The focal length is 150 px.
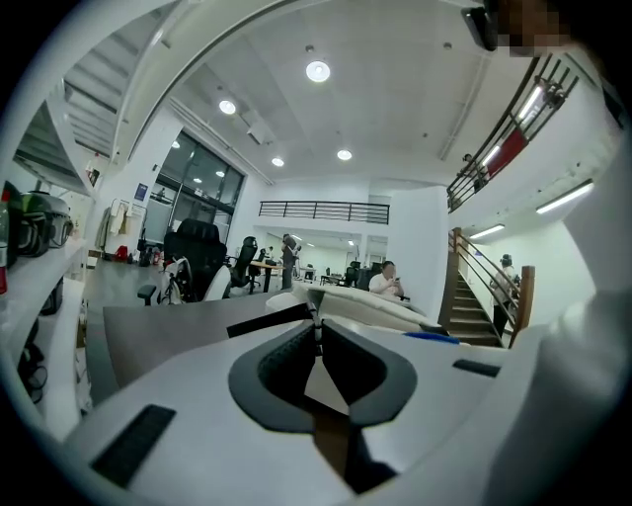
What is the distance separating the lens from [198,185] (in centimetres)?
434.3

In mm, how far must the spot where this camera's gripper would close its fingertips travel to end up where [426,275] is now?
1959

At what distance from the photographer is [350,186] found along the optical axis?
20.250 ft

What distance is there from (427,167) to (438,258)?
5891 mm

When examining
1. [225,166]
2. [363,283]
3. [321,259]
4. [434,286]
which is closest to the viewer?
[434,286]

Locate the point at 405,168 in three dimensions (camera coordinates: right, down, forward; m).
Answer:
(3.702, -3.299, 5.210)

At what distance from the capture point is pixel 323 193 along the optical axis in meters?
6.401

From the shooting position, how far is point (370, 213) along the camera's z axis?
221.45 inches

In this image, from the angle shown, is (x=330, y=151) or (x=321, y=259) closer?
(x=330, y=151)

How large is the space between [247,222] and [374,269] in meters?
5.981

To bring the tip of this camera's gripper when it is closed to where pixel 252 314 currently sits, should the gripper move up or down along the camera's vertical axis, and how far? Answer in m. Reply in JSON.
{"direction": "down", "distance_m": 0.178}

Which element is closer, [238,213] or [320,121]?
[320,121]

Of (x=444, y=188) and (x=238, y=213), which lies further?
(x=238, y=213)

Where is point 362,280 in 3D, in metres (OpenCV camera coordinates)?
(0.992, 0.693, 3.045)

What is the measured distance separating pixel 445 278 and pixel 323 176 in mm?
6643

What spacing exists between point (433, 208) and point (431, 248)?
1.668 feet

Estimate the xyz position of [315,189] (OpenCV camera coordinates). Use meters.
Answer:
(-0.037, -2.691, 6.561)

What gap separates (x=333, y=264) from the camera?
305.49 inches

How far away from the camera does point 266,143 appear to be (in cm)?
541.3

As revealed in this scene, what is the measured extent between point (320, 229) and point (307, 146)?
3.575 metres

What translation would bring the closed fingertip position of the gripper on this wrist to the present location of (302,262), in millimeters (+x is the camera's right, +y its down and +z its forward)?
(-769, 765, 8100)

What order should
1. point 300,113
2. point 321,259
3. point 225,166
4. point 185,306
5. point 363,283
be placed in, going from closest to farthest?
point 185,306
point 363,283
point 300,113
point 225,166
point 321,259

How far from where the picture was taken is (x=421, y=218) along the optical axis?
75.71 inches

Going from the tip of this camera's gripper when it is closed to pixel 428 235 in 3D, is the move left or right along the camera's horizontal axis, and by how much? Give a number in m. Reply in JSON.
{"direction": "right", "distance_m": 1.411}

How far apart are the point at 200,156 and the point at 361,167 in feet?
21.711

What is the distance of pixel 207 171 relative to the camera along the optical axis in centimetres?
454.2

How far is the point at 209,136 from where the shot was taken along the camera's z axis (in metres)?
3.941
